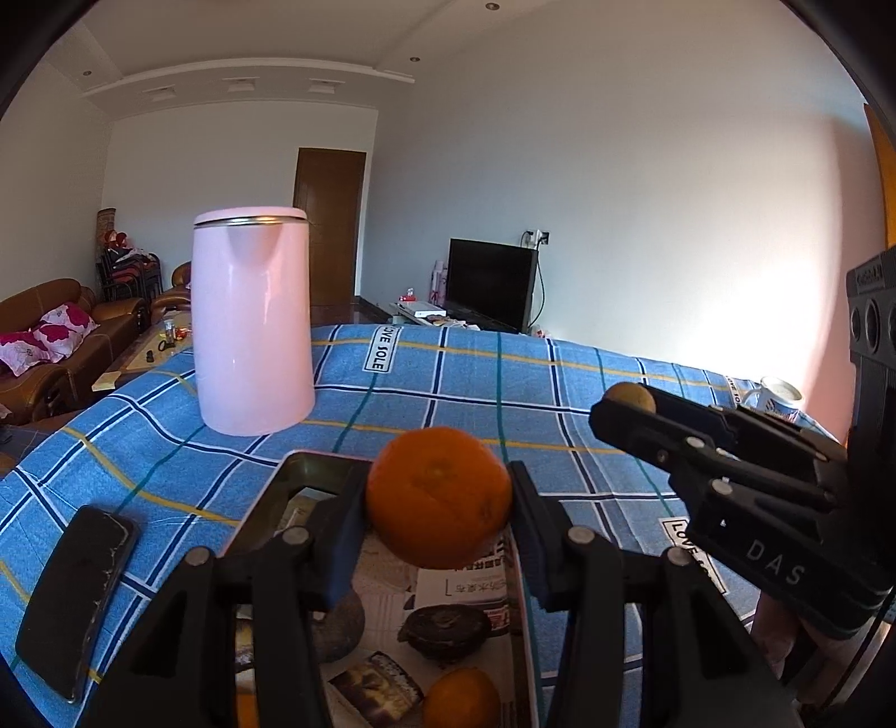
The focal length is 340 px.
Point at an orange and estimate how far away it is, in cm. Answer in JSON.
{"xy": [437, 489], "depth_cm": 9.0}
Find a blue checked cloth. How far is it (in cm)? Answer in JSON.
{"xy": [172, 456], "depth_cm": 24.2}
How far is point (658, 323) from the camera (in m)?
1.191
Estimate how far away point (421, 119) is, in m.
2.527
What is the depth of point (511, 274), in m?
1.683
